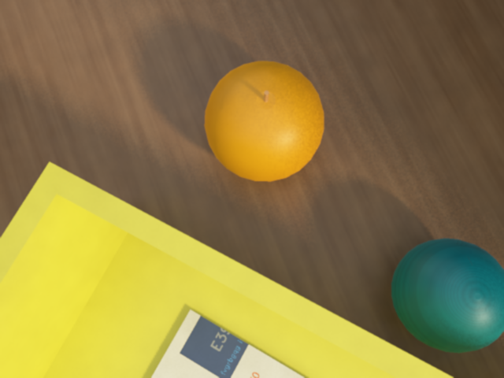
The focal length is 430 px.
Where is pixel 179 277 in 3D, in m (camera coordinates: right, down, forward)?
(-0.049, 0.060, 0.292)

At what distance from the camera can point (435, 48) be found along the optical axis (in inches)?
12.98

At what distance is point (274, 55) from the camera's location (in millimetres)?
328

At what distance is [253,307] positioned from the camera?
0.29 metres

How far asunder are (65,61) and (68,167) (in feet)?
0.27

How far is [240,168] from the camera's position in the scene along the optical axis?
263 millimetres

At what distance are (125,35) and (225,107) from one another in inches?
5.32

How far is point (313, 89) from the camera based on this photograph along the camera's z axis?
0.862 ft

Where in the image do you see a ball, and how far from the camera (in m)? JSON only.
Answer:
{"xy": [450, 295], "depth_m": 0.230}

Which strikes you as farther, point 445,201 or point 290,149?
point 445,201

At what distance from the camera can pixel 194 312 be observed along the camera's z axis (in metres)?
0.29

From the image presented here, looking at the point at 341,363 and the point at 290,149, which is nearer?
the point at 290,149

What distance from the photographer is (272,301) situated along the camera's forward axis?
175 millimetres

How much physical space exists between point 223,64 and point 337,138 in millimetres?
103

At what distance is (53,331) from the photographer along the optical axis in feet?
0.84

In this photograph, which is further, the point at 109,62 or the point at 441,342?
the point at 109,62

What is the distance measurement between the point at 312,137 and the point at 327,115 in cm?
6.9

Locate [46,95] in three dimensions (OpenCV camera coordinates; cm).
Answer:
(-15.3, -7.0, 32.2)
